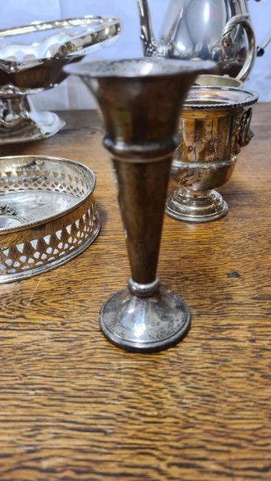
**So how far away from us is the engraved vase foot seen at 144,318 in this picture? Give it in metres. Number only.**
0.348

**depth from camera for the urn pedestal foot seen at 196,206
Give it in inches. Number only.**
18.4

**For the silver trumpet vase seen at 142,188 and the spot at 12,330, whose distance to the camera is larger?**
spot at 12,330

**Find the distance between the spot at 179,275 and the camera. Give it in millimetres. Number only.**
403

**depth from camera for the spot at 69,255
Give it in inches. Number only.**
16.6

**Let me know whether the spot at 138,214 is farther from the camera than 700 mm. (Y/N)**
N

